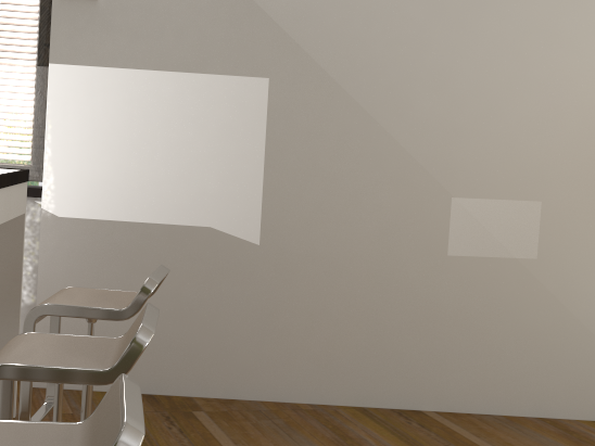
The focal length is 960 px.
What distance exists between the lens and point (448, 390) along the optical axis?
507cm

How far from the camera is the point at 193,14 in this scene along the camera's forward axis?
15.6 feet

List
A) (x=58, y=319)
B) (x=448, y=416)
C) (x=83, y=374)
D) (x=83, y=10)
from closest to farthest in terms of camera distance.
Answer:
(x=83, y=374)
(x=58, y=319)
(x=83, y=10)
(x=448, y=416)

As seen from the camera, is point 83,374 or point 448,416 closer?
point 83,374

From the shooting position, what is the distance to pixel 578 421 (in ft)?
16.8

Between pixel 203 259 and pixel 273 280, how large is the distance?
1.22ft

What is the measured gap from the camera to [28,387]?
10.4 ft

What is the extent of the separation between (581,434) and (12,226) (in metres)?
2.95

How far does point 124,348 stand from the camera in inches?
94.1

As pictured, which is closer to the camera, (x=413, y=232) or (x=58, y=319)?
(x=58, y=319)

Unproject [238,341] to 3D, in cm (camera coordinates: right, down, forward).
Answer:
(-30, 61, 493)

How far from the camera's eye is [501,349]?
5.08m

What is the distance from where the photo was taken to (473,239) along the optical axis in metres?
5.01

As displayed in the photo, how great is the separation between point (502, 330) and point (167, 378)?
68.8 inches

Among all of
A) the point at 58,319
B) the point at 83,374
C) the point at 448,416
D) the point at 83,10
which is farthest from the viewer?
the point at 448,416

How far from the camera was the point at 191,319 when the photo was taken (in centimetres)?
489

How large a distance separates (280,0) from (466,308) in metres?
1.83

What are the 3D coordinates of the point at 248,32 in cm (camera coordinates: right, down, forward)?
(-25, -95, 480)

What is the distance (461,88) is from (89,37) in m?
1.88

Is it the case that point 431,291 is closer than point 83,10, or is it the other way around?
point 83,10

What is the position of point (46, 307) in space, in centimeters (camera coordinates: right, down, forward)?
(-84, 28, 315)

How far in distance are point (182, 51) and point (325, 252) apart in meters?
1.24

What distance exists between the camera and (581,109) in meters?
5.02
